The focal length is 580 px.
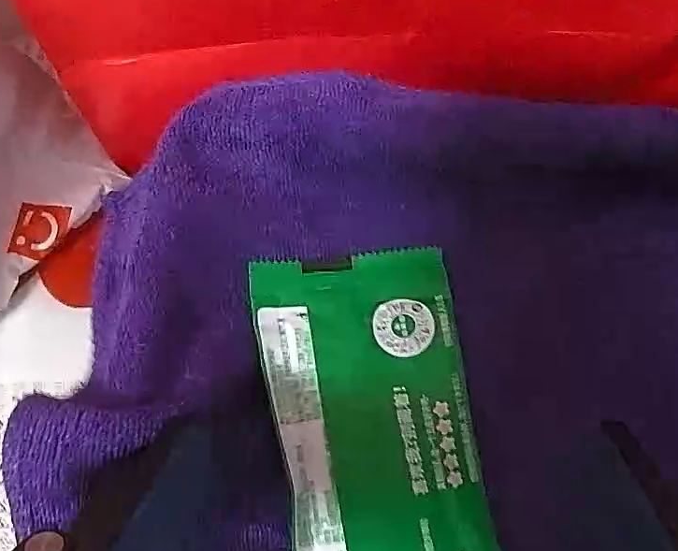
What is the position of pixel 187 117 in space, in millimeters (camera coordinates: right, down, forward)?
(-41, -42, 148)

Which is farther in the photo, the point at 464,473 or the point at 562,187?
the point at 562,187

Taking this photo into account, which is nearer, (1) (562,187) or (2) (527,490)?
(2) (527,490)

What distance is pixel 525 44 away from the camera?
0.465 feet

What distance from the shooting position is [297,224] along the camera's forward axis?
157 millimetres

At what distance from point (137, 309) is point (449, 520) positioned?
9.0 centimetres

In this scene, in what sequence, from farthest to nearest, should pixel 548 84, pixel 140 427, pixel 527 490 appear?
pixel 548 84 → pixel 527 490 → pixel 140 427

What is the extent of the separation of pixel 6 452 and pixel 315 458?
0.239ft

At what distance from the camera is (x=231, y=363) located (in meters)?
0.14

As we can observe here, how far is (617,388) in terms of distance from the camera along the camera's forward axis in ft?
0.47

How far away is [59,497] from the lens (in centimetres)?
10.2

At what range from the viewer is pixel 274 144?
14.8 centimetres

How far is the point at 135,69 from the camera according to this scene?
0.475ft

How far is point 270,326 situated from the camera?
150mm

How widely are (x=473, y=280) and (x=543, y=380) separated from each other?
0.113 feet

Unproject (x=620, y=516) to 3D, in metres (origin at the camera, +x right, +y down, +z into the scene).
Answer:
(0.048, 0.043, 0.085)

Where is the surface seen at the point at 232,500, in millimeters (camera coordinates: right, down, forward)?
(-26, 52, 125)

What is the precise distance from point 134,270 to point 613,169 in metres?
0.13

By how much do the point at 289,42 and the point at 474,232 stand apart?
7.4 cm

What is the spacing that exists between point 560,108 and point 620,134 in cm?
1.9

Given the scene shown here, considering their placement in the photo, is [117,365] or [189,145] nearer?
[117,365]

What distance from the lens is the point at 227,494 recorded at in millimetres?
125

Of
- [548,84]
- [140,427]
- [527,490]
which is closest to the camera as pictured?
[140,427]
